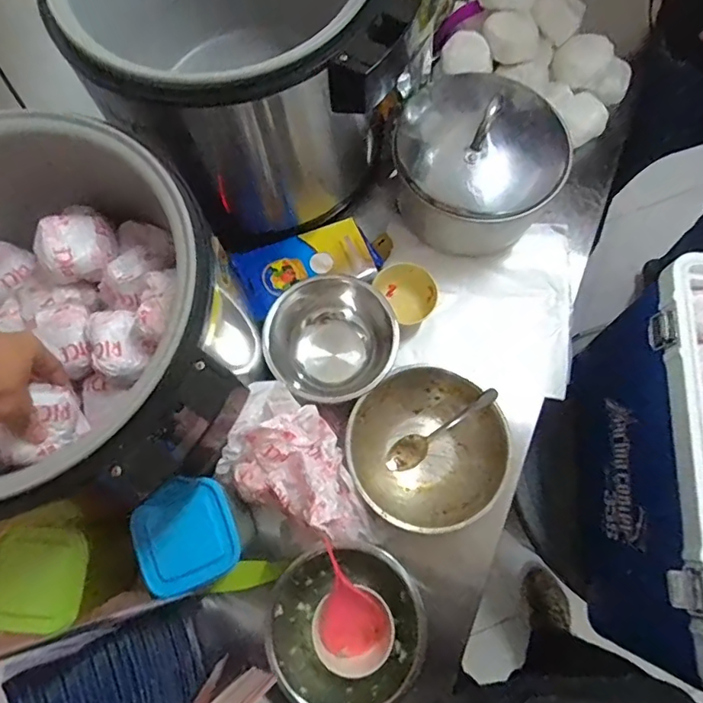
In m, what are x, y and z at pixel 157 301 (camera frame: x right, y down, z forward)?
(-0.184, -0.048, 0.489)

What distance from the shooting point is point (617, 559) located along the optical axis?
745mm

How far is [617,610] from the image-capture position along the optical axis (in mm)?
742

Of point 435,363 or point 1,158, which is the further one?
point 435,363

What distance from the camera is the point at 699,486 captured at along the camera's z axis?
1.907 ft

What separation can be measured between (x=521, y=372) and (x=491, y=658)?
3.124 ft

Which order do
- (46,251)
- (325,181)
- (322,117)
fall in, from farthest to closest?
(325,181)
(322,117)
(46,251)

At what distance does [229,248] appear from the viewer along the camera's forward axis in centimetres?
72.2

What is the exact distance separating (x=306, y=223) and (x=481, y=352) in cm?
32.0

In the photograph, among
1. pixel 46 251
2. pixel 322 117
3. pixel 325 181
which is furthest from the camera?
pixel 325 181

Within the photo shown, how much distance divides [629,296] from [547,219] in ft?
3.17

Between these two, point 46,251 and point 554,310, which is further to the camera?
point 554,310

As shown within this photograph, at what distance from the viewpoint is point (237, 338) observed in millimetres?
608

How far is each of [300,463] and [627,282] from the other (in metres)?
1.37

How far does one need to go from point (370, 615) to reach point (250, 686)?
16.8 cm

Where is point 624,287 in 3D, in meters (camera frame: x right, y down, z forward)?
(0.833, -0.196, 1.590)

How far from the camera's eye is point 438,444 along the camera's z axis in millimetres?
708

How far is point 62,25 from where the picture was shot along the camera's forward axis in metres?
0.50

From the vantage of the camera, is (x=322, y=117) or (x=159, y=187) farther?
(x=322, y=117)

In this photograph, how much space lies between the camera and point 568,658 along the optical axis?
3.873 feet

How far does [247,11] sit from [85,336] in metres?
0.52

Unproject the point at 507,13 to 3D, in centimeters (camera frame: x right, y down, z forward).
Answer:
(22.6, -49.1, 73.8)

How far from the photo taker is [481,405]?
643 mm
